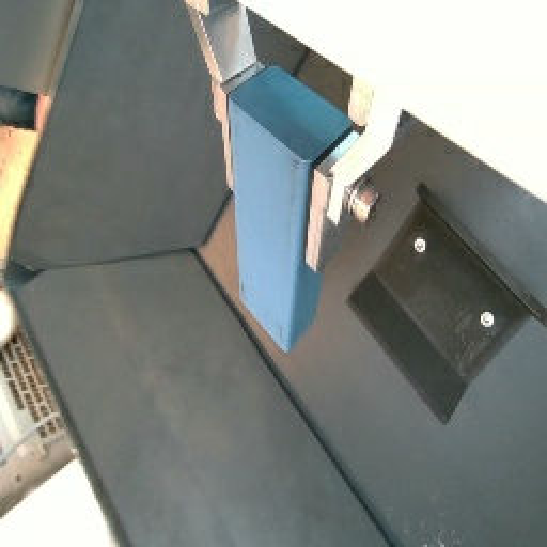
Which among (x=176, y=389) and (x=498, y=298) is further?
(x=176, y=389)

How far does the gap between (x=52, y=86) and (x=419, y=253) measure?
0.41 metres

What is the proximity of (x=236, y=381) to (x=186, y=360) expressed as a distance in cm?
6.3

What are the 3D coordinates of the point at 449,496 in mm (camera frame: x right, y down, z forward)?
(182, 167, 328)

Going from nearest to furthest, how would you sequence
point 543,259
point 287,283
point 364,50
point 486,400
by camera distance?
point 364,50 < point 287,283 < point 543,259 < point 486,400

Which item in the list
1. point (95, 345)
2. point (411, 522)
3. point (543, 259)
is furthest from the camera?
point (95, 345)

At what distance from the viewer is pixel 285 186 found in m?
0.12

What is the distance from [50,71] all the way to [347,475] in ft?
1.54

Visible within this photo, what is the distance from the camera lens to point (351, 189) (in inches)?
4.24

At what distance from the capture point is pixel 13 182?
6.483 feet

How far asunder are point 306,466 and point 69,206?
0.36 metres

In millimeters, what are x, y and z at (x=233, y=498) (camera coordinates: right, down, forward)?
(-35, 180, 352)

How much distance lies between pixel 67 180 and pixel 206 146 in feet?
0.55

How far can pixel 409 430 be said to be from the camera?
0.34 m

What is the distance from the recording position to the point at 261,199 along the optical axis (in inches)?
5.47

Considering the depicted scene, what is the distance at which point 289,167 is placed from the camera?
11.8cm

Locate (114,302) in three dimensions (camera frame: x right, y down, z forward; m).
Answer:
(-0.194, 0.028, 0.422)

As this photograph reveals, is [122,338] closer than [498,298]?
No

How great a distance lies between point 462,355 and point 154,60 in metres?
0.38

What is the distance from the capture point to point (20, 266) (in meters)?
0.43

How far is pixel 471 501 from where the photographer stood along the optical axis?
0.32 metres

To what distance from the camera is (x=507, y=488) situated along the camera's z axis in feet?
1.00

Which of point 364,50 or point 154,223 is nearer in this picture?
point 364,50
